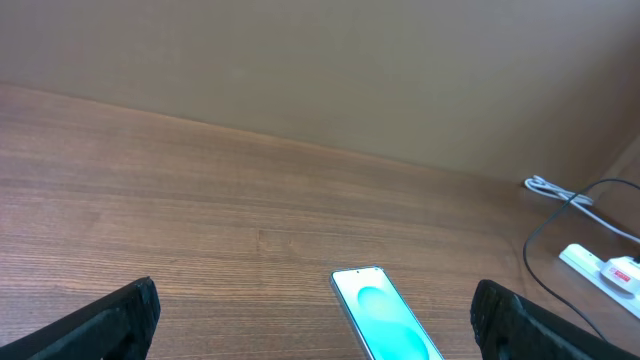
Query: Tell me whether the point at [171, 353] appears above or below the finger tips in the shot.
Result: The point at [171, 353] appears below the finger tips in the shot.
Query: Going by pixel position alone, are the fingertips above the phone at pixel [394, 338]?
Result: Yes.
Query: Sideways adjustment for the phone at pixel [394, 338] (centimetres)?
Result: 7.0 centimetres right, approximately.
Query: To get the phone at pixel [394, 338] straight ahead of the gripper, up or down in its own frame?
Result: Go down.
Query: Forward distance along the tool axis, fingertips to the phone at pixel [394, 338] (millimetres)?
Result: 135 millimetres or so.
